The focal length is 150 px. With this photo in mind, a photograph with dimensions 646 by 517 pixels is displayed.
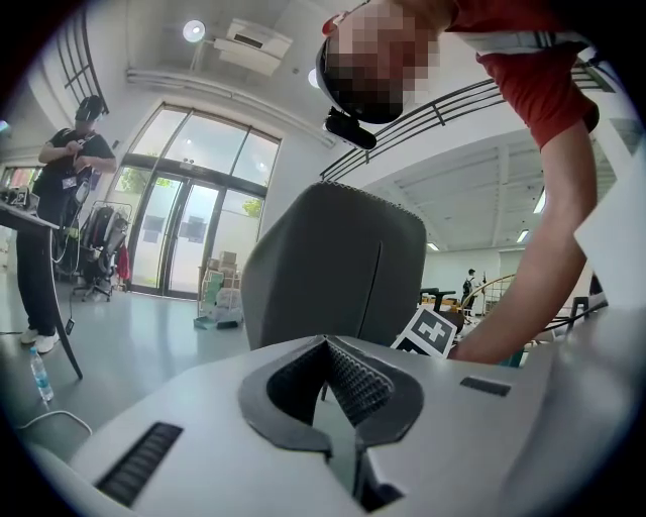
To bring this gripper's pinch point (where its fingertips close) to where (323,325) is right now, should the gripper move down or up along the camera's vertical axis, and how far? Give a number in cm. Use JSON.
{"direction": "down", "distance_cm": 5.7}

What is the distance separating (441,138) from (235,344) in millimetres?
3477

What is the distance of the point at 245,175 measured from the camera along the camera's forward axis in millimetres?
3127

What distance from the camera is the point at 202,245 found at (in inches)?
103.15

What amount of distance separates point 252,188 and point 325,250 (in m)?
3.79

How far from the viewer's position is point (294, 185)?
11.704 feet

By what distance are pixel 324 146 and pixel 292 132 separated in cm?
111.2

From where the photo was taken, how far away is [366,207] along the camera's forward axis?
0.817ft

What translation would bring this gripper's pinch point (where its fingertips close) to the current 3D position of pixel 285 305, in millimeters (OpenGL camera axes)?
(-67, -16, -121)

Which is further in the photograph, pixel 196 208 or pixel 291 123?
pixel 291 123

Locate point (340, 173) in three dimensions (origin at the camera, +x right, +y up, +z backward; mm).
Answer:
(439, 2149, -3402)

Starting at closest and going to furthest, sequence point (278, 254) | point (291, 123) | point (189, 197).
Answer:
point (278, 254) → point (189, 197) → point (291, 123)

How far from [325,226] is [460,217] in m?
4.90

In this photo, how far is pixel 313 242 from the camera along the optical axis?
0.23m

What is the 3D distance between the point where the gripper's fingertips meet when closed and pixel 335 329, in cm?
16.3

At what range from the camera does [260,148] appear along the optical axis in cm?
332.0

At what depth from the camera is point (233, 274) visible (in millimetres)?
2251

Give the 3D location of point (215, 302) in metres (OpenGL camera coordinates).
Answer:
(-1.396, -0.535, -1.726)

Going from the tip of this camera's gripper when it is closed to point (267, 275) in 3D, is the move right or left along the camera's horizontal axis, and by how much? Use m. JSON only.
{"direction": "left", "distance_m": 0.095}

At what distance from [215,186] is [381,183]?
337.8cm

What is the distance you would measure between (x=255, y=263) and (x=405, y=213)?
30.4 cm

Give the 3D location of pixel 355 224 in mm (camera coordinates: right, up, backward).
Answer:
(55, 61, -245)

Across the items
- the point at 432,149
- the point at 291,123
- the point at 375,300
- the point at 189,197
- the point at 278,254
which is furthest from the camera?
the point at 291,123

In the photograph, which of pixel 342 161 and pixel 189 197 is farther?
pixel 342 161

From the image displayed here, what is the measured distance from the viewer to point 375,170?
2341 mm

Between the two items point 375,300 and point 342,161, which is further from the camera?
point 342,161

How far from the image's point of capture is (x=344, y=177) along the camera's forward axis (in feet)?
10.65
